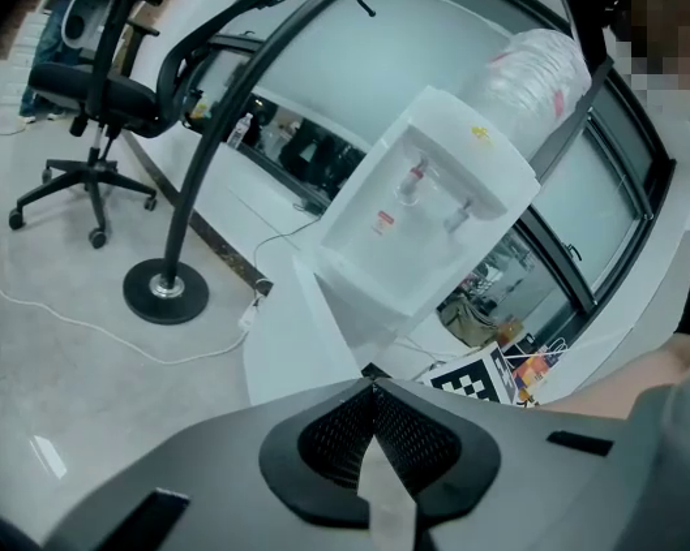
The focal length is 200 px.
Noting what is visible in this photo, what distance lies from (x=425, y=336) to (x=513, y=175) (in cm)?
65.3

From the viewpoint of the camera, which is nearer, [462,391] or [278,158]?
[462,391]

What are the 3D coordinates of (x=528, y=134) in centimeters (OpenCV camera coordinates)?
(42.0, -34.2, 28.8)

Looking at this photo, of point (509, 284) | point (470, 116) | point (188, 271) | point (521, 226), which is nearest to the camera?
point (470, 116)

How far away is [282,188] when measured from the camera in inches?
36.28

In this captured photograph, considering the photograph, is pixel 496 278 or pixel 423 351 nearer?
pixel 423 351

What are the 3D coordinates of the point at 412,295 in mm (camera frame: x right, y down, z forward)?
(146, 42, 407)

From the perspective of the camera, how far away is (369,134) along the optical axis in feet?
2.96

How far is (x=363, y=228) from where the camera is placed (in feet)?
1.32

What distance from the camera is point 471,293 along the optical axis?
111.3 cm

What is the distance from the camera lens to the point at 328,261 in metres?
0.39

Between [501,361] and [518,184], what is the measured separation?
0.34m

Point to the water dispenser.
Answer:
(427, 226)

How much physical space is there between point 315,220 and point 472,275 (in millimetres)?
988

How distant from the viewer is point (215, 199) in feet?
2.70

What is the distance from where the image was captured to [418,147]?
0.32 metres

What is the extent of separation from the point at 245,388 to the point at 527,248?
151.5 cm

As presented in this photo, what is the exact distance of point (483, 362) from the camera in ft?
0.45
